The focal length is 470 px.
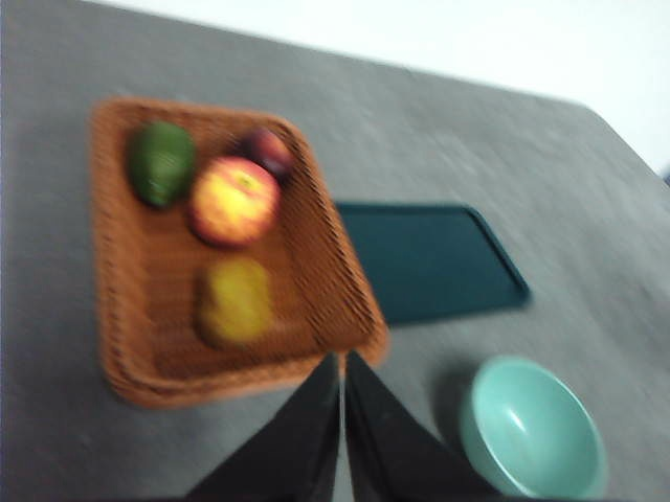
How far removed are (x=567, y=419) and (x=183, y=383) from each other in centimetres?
32.6

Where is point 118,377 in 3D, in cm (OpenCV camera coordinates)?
(-12.8, 7.2, 27.2)

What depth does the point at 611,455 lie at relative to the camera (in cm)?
46.4

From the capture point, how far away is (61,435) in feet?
0.970

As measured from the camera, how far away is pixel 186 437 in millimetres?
323

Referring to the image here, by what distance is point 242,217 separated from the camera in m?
0.384

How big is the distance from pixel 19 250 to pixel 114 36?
13.63 inches

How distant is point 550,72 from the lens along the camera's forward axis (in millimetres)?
992

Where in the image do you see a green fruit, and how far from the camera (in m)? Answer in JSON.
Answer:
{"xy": [159, 161], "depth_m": 0.392}

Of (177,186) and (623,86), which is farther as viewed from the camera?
(623,86)

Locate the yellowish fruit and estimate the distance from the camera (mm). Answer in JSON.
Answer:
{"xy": [235, 302], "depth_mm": 338}

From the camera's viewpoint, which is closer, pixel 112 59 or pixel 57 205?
pixel 57 205

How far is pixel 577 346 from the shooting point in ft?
1.803

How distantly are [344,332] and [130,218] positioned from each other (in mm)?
195

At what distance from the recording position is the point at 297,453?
7.7cm

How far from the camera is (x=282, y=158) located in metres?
0.446

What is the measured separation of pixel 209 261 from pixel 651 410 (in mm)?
501

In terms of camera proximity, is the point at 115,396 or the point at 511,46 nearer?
the point at 115,396

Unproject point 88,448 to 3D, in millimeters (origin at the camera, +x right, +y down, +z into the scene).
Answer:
(-158, 123, 297)
